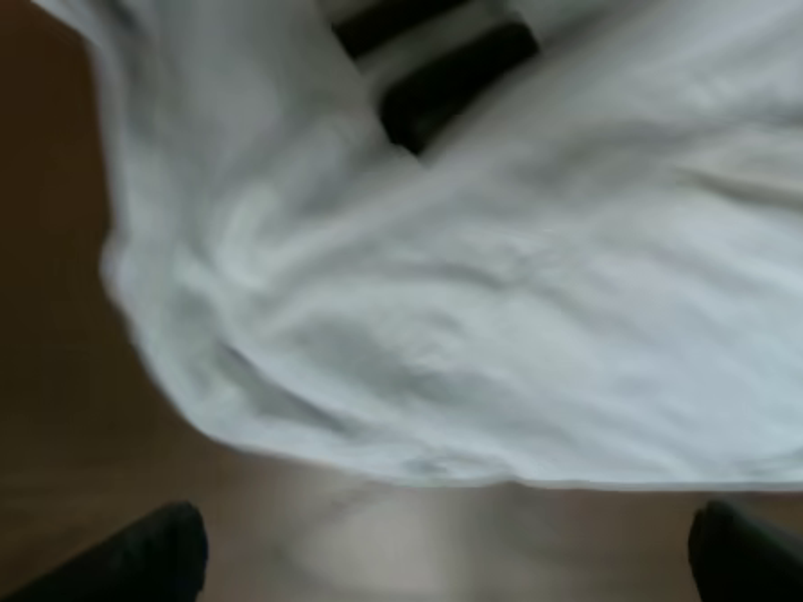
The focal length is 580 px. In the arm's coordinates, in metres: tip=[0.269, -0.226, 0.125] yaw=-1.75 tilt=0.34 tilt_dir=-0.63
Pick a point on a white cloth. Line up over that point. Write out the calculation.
White cloth: pixel (631, 298)
Where the gripper would land: (396, 357)
Offset right in the picture ≈ 0.093 m
Offset up in the picture ≈ 0.024 m
Picture right, in the arm's axes = (cos(yaw), sin(yaw)) = (cos(-1.75), sin(-1.75)) = (-0.178, -0.984)
Picture up, in the arm's axes = (-sin(yaw), cos(yaw)) = (0.984, -0.178)
Move = offset right · picture right + offset up · picture up = 0.093 · (-0.178, -0.984) + 0.024 · (0.984, -0.178) = (0.007, -0.096) m
Target = tip + move = (0.269, -0.226) + (0.007, -0.096) = (0.276, -0.322) m
Distance to move = √(0.007² + (-0.096)²) = 0.096 m
Already lined up (within 0.02 m)? 0.096 ≥ 0.02, so no
